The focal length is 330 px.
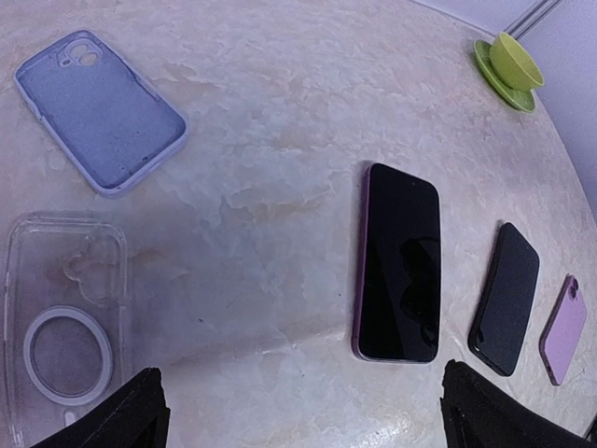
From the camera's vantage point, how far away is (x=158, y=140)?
19.8cm

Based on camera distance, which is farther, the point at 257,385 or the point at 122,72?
the point at 122,72

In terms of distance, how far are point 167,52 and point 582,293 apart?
58.1 cm

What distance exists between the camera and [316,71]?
27.8 cm

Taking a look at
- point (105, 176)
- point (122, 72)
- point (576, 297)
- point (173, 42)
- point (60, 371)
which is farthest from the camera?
point (576, 297)

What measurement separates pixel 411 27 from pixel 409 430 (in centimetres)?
47.1

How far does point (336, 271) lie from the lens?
217 mm

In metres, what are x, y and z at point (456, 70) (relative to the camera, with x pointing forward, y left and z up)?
(0.387, -0.217, 0.213)

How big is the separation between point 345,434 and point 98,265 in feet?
0.60

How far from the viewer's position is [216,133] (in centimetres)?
21.9

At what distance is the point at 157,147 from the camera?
0.643ft

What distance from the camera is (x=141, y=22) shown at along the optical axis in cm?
23.0

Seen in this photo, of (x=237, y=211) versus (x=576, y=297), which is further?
(x=576, y=297)

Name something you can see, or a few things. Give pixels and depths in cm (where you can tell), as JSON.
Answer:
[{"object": "purple-edged phone", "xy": [399, 264], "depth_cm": 22.7}, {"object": "clear case", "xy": [63, 327]}, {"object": "lilac case", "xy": [102, 110], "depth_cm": 18.9}]

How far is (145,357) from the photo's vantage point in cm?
15.7

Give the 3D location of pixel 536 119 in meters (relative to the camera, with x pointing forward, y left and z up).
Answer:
(0.460, -0.421, 0.187)

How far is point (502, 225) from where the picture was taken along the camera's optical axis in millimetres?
305

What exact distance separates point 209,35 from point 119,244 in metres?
0.20
